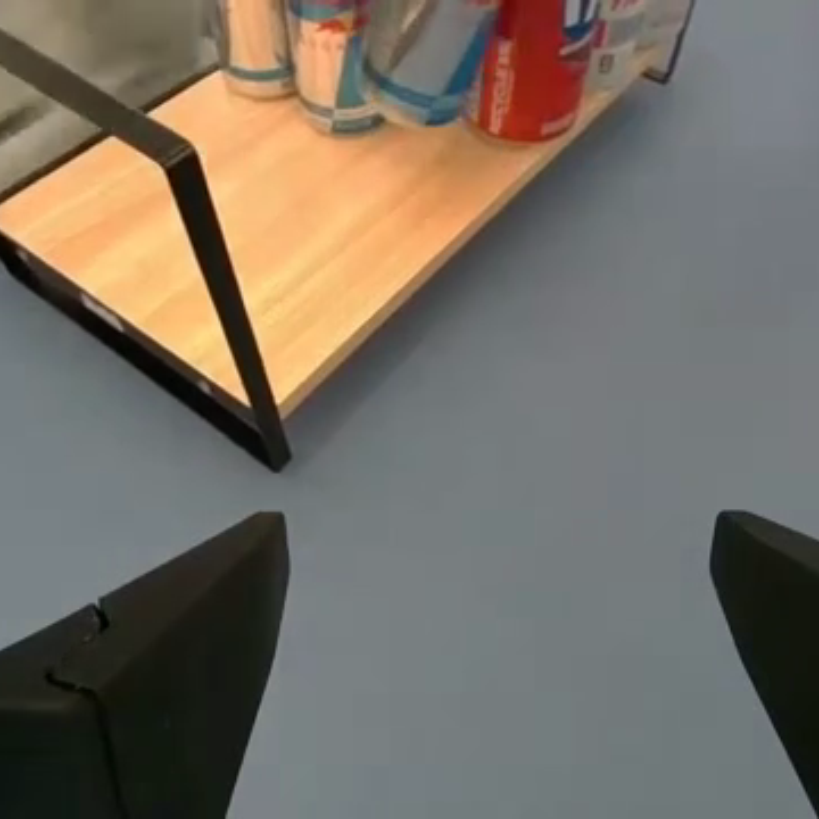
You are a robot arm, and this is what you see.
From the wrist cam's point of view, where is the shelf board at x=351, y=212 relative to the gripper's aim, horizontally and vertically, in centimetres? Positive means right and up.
[-5.1, 2.6]
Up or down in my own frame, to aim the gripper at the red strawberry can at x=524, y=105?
up
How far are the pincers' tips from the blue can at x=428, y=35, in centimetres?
29.5
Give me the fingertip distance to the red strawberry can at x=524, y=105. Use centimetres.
32.7
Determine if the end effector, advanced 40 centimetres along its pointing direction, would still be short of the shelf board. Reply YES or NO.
NO
